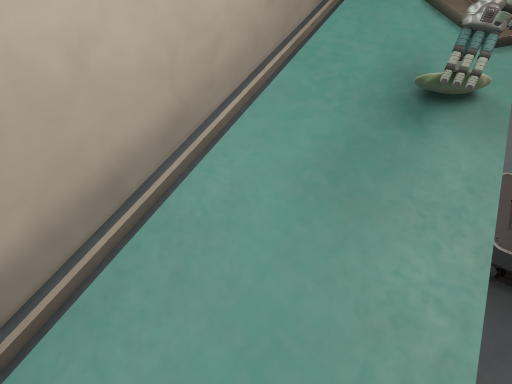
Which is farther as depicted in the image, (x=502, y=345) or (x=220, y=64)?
(x=220, y=64)

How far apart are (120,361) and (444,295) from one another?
2.382 ft

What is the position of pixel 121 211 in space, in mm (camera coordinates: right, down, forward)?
(-821, 119, 1908)

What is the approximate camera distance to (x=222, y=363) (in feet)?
2.101

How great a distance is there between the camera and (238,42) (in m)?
2.378

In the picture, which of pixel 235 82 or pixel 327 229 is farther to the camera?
pixel 235 82

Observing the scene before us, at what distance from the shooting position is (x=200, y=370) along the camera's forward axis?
0.633 metres

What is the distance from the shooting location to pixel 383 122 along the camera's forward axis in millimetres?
1071

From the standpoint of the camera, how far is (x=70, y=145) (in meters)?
1.453

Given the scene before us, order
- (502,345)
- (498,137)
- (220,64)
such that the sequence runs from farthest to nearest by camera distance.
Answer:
(220,64) → (502,345) → (498,137)

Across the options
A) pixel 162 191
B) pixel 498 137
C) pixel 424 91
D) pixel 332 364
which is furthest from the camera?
pixel 162 191

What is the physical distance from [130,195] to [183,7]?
1.142 m

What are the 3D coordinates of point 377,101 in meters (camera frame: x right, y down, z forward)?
(0.442, -0.330, 1.138)

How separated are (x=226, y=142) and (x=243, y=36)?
1.733 m

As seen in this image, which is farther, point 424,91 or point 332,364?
point 424,91

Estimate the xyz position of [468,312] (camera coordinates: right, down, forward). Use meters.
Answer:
(0.474, 0.269, 0.698)

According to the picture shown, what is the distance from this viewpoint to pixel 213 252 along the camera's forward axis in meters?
0.787

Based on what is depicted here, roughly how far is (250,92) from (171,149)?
0.818 meters

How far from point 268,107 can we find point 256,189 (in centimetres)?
37.0

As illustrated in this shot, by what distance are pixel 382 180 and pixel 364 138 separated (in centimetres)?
17.7

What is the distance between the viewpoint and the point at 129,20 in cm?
146.5

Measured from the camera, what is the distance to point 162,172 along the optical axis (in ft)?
6.859

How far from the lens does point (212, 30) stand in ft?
6.699
